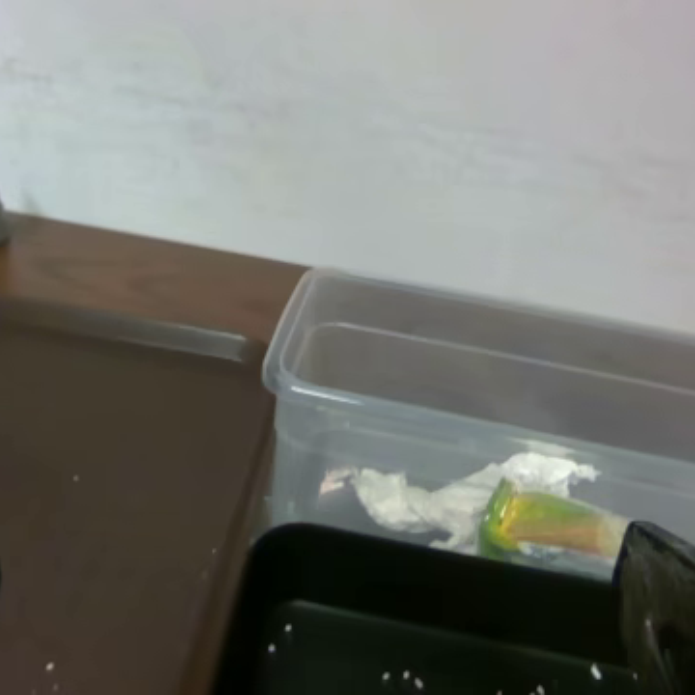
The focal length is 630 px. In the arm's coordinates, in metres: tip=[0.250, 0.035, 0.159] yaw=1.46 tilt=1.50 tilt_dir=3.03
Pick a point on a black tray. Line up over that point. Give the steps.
Black tray: pixel (323, 578)
Spot straight below the gripper: below the picture
Gap right in the picture ≈ 0.021 m
Gap up in the picture ≈ 0.129 m
Picture right, in the arm's axes = (cos(yaw), sin(yaw)) = (cos(1.46), sin(1.46)) = (0.111, 0.994)
Picture up, in the arm's axes = (-sin(yaw), cos(yaw)) = (-0.994, 0.111)
Move = gap right × picture right + gap up × picture up = 0.021 × (0.111, 0.994) + 0.129 × (-0.994, 0.111) = (-0.126, 0.035) m
New position = tip + move = (0.250, 0.035) + (-0.126, 0.035) = (0.124, 0.070) m
Length of the move = √((-0.126)² + 0.035²) = 0.131 m
Lined up before the move (within 0.02 m)? 0.131 ≥ 0.02, so no
